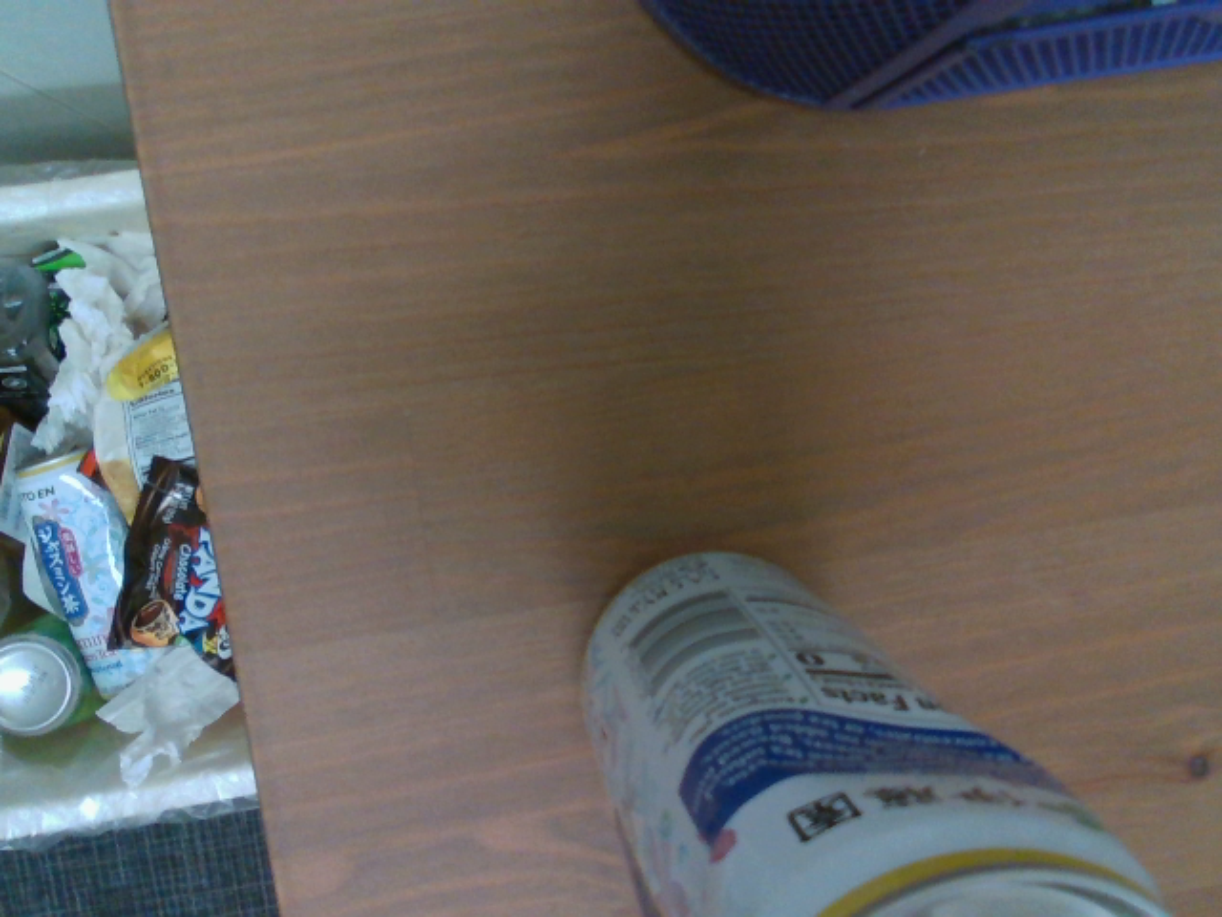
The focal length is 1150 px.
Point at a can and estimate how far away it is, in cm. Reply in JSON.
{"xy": [48, 692], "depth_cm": 64.4}
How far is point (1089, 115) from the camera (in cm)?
24.5
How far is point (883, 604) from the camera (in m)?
0.253
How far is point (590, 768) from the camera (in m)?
0.250
